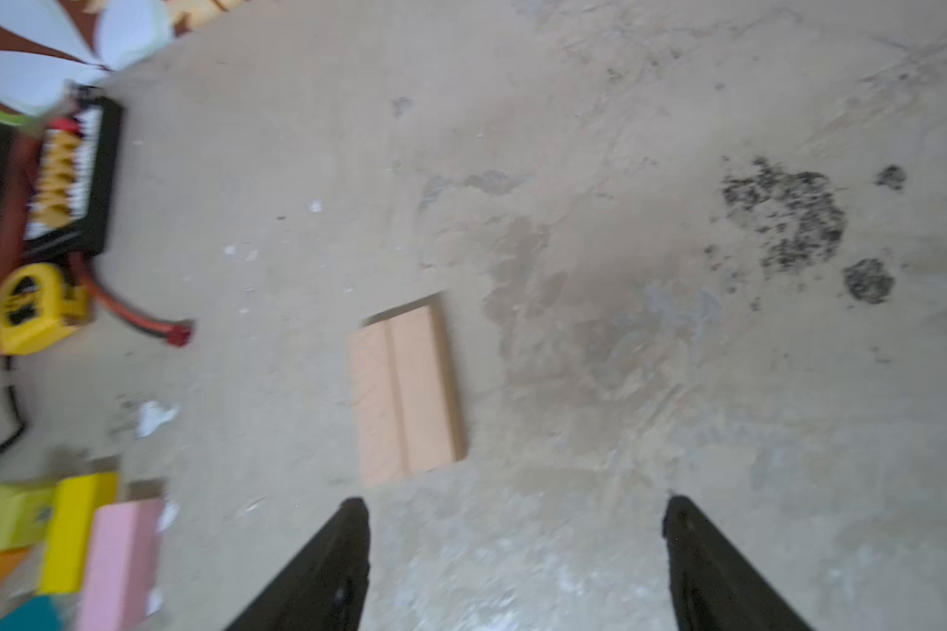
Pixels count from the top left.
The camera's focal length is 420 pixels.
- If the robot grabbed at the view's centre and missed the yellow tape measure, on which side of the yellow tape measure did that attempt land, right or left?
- Right
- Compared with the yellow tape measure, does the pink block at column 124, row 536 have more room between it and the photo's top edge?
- Yes
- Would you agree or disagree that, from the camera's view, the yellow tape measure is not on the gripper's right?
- Agree
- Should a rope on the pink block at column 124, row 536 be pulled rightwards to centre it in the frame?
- Yes
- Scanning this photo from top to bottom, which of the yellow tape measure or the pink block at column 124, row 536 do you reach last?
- The pink block
